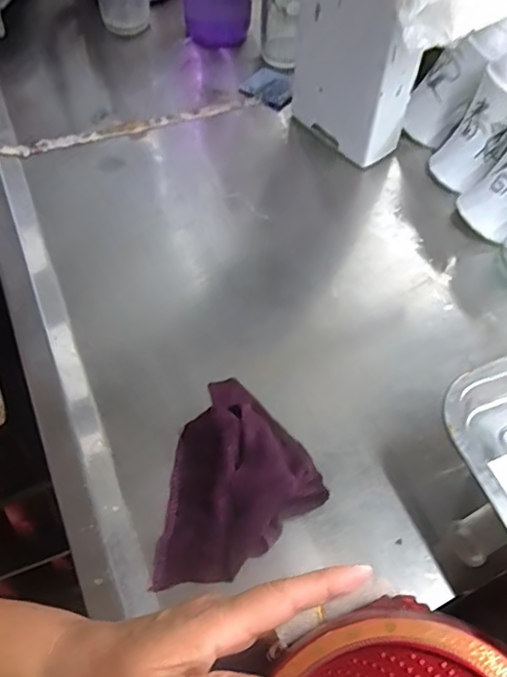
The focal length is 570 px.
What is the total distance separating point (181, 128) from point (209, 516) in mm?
420

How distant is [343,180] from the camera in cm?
63.2

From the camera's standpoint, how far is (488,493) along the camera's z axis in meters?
0.324

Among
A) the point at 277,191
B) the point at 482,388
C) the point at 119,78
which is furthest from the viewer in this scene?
the point at 119,78

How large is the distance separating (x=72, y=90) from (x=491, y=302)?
496 mm

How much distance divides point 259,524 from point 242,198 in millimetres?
377

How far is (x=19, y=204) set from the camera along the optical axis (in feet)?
1.906

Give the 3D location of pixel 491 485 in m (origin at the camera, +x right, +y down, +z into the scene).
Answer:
(0.137, 0.087, 0.325)

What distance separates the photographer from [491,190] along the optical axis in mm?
546

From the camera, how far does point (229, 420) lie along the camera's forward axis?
1.279 ft

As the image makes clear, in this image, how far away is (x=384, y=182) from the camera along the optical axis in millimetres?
632

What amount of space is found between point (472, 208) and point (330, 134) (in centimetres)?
16.3

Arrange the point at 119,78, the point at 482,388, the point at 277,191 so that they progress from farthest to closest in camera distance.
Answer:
the point at 119,78, the point at 277,191, the point at 482,388

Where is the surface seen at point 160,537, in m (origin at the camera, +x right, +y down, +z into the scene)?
(-0.063, 0.135, 0.362)

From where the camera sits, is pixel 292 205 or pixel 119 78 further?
pixel 119 78

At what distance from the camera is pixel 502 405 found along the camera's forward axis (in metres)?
0.382

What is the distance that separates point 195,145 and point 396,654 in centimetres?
52.8

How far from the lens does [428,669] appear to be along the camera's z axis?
0.206m

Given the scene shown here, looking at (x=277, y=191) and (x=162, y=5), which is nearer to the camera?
(x=277, y=191)

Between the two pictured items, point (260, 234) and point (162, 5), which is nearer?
point (260, 234)

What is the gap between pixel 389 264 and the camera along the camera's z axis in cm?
54.1

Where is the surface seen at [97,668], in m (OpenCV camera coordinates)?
(-0.071, 0.148, 0.225)

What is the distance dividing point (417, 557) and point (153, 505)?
0.183m
